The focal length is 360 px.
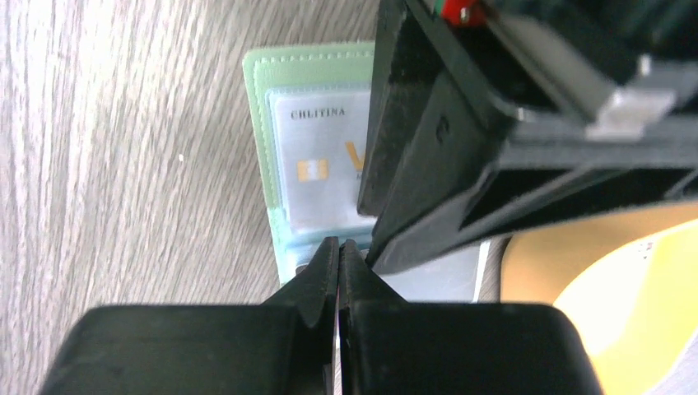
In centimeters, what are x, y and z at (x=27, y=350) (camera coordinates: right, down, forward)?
(-14.0, 6.6, 15.5)

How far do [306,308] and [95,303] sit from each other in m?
0.123

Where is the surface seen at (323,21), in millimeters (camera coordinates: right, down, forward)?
(-6, -55, 108)

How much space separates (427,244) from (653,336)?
0.737ft

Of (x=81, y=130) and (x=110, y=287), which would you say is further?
(x=110, y=287)

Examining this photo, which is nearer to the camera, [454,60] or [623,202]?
[454,60]

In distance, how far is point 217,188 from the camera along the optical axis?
13.2cm

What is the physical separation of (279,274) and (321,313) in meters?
0.095

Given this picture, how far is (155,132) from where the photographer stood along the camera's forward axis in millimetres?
115

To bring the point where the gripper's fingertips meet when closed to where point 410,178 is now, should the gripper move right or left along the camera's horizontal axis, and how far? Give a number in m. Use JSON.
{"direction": "right", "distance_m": 0.018}

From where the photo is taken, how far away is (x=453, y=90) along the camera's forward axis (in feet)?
0.205

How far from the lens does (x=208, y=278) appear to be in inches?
6.12

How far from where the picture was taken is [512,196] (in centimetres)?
8.2

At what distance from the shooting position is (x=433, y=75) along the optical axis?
0.096m

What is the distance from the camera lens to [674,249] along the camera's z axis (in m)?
0.197

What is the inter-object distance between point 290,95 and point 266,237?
0.062m

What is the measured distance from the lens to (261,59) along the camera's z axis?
0.108 m

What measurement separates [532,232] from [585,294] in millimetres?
91

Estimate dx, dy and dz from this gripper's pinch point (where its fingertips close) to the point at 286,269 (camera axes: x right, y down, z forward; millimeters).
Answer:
(-22, 12, 8)

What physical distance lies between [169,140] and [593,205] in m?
0.128

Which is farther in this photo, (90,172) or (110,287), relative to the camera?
(110,287)

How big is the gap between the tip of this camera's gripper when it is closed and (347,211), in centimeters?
1.6

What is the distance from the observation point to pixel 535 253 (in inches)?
6.39

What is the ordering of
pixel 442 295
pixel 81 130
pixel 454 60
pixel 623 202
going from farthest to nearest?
pixel 442 295 → pixel 81 130 → pixel 623 202 → pixel 454 60

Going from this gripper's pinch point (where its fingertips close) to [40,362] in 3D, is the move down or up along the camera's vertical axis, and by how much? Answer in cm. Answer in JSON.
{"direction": "down", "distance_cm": 5.5}

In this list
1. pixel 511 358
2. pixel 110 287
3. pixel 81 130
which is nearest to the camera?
pixel 511 358

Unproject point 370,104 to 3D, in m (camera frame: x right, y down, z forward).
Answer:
(0.008, -0.030, 0.112)
